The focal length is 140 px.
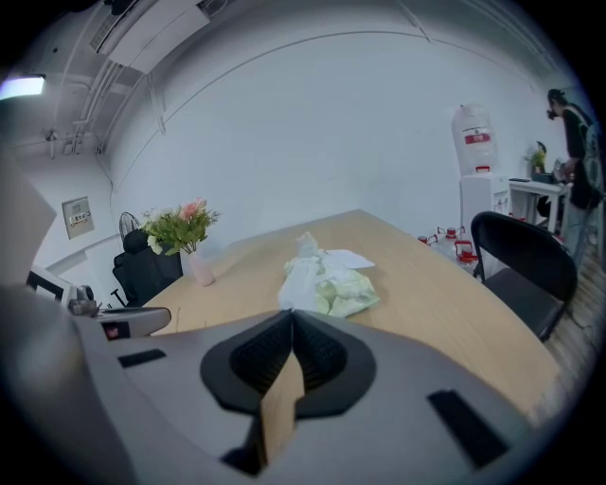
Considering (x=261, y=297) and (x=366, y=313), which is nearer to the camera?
(x=366, y=313)

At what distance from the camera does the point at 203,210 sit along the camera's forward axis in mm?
398

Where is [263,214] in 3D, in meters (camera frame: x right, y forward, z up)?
(-0.233, 0.963, 0.188)

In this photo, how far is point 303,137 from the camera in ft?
2.503

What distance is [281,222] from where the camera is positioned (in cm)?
96.0

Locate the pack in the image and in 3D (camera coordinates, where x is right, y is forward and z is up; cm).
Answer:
(333, 288), at (4.8, 18.0, -6.2)

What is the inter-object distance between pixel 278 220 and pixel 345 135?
2.241 feet

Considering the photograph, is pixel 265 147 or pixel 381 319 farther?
pixel 265 147

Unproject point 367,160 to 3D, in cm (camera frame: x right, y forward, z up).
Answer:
(42.6, 74.5, 49.1)

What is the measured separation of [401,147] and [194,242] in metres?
1.167

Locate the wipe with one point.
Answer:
(294, 284)

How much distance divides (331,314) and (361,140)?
949 millimetres

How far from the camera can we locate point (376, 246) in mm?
353

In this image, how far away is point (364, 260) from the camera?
245 millimetres

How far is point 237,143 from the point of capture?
2.725 feet

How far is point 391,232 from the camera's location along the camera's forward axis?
0.398 metres

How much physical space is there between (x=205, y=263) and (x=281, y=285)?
0.979 ft

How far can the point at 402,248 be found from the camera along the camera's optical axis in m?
0.298

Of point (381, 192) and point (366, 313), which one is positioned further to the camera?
point (381, 192)
